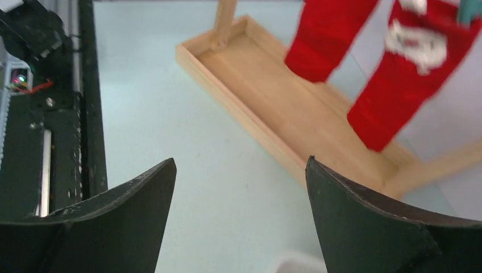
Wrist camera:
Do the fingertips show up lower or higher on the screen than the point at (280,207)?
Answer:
Higher
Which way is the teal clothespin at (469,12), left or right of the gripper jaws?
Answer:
Right
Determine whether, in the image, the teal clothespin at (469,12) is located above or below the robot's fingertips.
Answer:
Above
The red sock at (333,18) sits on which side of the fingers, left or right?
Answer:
Right
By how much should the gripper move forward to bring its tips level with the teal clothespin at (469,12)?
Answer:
4 inches
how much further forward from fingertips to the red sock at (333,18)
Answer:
8 inches
